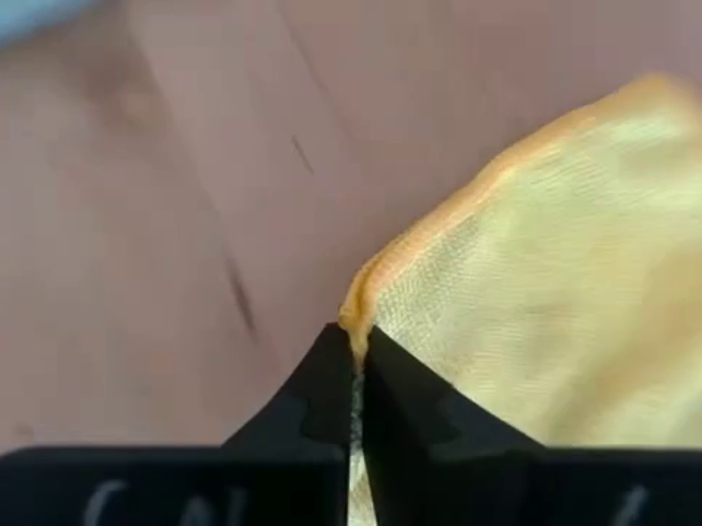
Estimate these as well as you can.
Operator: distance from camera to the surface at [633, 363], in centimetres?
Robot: 14.1 centimetres.
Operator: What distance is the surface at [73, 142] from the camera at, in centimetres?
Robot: 15.0 centimetres.
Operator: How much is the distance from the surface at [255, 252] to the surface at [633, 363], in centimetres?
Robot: 11.5 centimetres.
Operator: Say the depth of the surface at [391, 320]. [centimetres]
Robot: 13.0 centimetres.
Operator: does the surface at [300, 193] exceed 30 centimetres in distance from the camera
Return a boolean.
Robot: False
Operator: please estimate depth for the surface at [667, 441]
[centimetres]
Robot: 14.0 centimetres.
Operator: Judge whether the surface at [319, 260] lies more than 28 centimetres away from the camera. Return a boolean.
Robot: False
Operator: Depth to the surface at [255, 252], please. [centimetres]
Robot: 14.8 centimetres.
